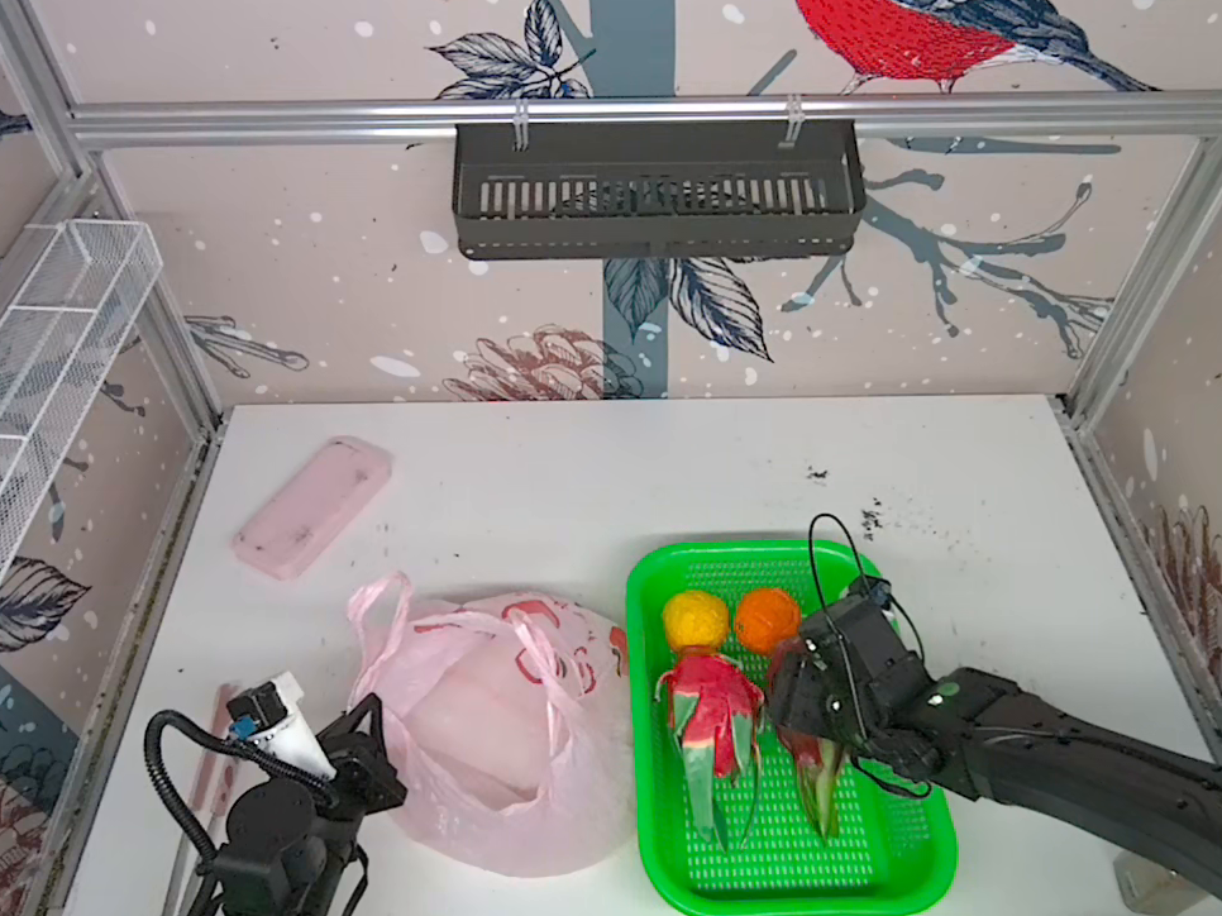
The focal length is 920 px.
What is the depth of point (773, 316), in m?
1.206
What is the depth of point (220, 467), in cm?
120.3
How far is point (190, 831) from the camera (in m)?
0.585
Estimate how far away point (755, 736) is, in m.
0.859
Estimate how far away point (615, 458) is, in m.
1.202
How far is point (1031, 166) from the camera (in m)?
1.036
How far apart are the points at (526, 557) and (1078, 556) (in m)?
0.661
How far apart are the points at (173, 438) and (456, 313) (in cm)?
43.2
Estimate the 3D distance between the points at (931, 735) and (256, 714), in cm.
49.0
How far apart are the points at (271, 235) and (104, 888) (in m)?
0.724
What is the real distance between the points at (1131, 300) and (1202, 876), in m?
0.864
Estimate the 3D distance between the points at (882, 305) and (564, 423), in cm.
44.5
